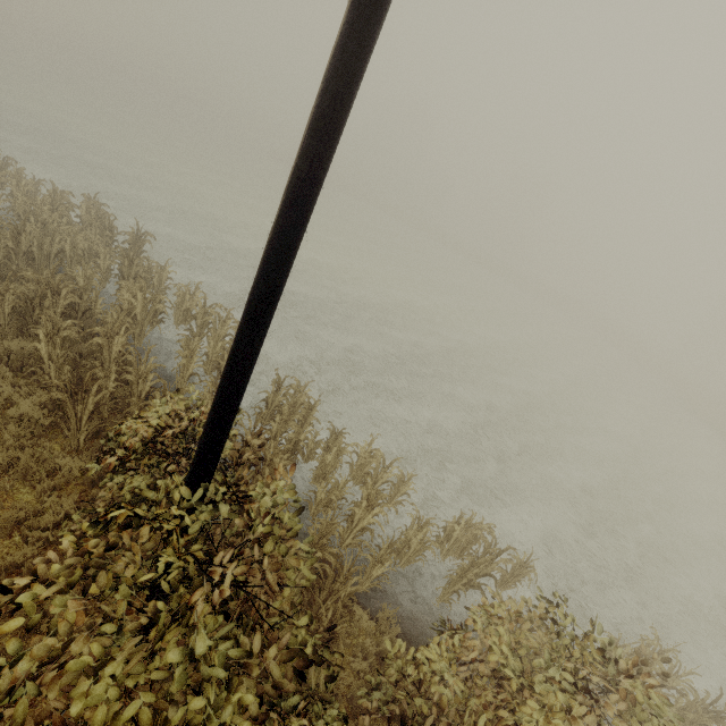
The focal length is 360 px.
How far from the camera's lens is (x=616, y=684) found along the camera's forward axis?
4844 mm

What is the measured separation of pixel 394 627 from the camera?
671 centimetres

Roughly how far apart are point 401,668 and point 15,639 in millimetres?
4755

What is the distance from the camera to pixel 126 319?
9.54 m

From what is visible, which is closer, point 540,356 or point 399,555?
point 399,555

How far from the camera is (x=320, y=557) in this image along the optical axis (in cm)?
651

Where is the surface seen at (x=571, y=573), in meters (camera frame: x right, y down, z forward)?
(6.10, 6.16, 10.63)

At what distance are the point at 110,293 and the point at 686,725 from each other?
18.1 meters

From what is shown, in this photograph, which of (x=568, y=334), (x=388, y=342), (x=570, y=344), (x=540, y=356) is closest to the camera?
(x=388, y=342)

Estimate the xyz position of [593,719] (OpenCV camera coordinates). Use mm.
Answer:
(2514, 3885, 3953)

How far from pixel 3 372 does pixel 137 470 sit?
4944 millimetres

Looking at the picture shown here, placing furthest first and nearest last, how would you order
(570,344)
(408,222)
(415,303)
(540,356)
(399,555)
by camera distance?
(408,222) → (570,344) → (540,356) → (415,303) → (399,555)

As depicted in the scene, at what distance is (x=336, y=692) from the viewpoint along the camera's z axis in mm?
5793

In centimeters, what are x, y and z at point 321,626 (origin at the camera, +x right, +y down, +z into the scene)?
(-59, 377, 519)

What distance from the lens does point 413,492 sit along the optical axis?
1066 cm

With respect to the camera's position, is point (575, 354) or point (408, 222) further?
point (408, 222)

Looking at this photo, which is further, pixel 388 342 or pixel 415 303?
pixel 415 303

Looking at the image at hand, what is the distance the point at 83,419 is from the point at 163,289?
281 inches

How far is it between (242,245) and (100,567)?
20840mm

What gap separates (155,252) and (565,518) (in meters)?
19.7

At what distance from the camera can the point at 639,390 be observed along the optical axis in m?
33.6
